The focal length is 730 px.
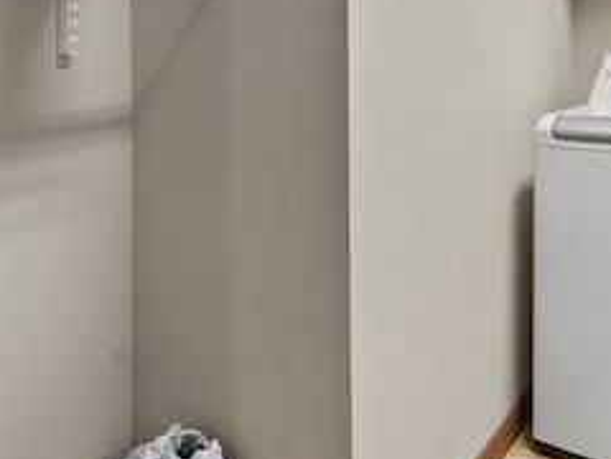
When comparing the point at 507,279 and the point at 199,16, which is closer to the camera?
the point at 199,16

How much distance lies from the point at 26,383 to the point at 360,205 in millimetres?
684

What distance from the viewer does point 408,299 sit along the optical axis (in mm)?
1510

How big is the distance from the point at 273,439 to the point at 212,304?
0.28m

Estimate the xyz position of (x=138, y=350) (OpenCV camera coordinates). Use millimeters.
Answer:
(-331, 243, 1663)

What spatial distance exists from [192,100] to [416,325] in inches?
25.4

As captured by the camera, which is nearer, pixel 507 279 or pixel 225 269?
pixel 225 269

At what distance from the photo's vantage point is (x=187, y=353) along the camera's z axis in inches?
62.4

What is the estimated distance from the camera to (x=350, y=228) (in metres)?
1.31

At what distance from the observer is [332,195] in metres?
1.32

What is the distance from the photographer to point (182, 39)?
1.48 metres

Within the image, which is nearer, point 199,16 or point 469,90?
point 199,16

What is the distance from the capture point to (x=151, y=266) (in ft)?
5.30

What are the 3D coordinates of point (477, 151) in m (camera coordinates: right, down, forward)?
(0.43, -0.19, 1.78)

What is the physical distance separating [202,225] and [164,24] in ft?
1.35

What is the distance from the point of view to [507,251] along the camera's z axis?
6.59 feet

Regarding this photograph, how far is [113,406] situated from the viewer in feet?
5.44

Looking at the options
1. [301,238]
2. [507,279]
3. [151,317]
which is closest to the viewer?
[301,238]

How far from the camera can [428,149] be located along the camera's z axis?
154cm

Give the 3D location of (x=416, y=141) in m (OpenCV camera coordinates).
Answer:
(0.23, -0.18, 1.49)

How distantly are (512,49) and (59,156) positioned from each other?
117 cm

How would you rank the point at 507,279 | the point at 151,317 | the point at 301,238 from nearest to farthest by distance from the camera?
the point at 301,238 → the point at 151,317 → the point at 507,279

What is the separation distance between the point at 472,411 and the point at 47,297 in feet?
3.33
